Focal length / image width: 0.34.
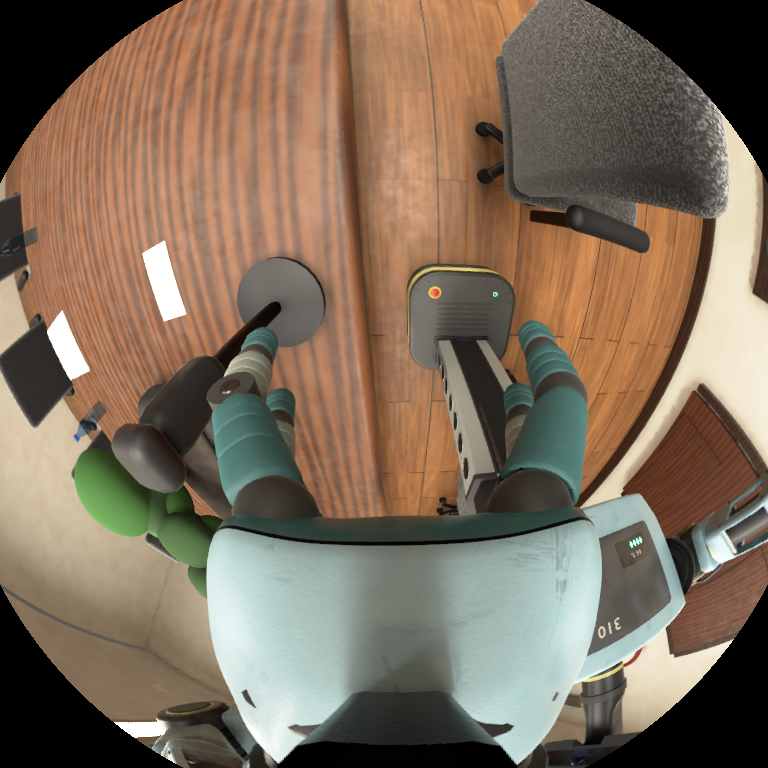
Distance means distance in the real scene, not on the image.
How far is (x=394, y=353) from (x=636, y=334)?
1.705 meters

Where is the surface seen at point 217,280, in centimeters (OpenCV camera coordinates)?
(-33.3, -20.7, 42.0)

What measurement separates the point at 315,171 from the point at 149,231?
403 millimetres

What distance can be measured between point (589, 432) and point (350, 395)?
7.247ft

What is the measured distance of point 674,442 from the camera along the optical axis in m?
1.088

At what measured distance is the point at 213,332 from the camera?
49.0 cm

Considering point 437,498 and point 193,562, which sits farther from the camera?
point 437,498

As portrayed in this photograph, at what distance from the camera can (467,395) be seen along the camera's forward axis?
738mm

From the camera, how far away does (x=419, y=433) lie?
1.731 metres

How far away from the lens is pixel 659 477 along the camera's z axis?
119.4cm

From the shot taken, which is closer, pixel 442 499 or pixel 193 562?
pixel 193 562

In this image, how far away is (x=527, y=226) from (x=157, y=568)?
7814 millimetres

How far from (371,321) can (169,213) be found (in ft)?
3.342

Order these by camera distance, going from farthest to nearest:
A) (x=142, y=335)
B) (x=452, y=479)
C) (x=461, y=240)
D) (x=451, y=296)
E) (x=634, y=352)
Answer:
(x=452, y=479), (x=634, y=352), (x=461, y=240), (x=451, y=296), (x=142, y=335)

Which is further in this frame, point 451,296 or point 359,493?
point 451,296

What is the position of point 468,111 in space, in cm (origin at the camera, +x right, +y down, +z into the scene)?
(35.8, -115.5, 62.7)

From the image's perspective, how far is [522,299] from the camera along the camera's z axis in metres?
1.151

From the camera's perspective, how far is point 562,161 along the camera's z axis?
249 millimetres

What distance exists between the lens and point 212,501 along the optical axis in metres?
0.712

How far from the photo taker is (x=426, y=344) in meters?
1.061

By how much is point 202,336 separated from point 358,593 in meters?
0.642

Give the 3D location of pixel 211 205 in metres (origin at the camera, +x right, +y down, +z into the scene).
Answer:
(-0.319, -0.330, 0.328)

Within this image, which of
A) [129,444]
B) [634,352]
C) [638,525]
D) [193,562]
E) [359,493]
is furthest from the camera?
[634,352]
